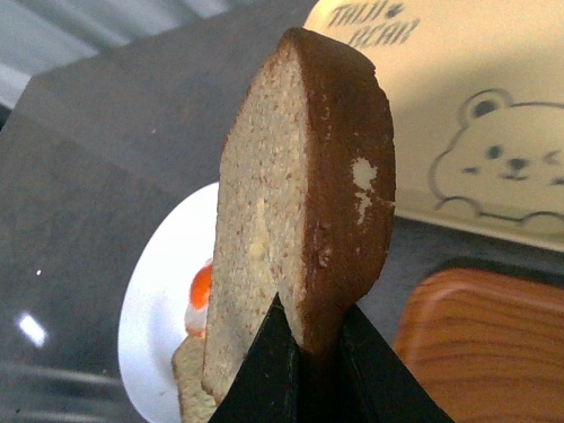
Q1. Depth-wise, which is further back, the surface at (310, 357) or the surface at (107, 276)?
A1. surface at (107, 276)

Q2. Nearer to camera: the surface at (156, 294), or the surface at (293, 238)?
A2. surface at (293, 238)

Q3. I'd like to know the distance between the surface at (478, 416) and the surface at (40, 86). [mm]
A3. 1177

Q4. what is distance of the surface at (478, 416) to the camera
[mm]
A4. 226

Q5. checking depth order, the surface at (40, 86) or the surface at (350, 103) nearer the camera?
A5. surface at (350, 103)

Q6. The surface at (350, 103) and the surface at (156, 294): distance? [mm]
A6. 367

